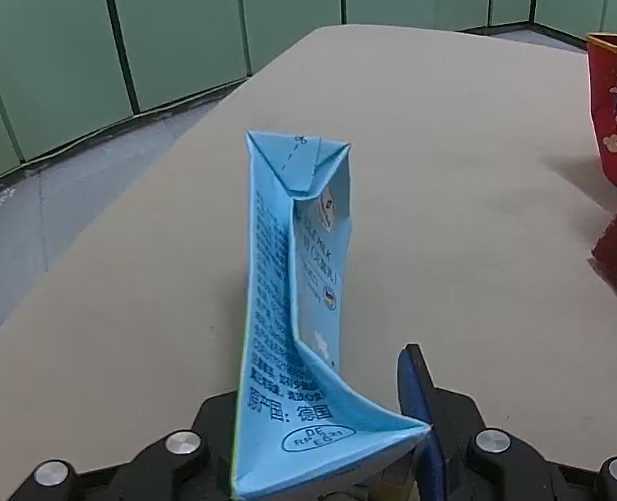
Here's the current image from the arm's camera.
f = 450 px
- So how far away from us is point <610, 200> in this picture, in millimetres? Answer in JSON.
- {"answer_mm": 206}
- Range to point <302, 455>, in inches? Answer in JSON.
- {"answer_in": 2.9}
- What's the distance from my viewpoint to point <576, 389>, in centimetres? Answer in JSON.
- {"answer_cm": 13.2}
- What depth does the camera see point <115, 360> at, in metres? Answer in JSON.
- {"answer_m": 0.160}
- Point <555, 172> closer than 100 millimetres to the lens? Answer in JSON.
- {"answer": false}
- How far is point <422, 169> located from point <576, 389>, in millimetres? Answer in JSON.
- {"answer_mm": 145}
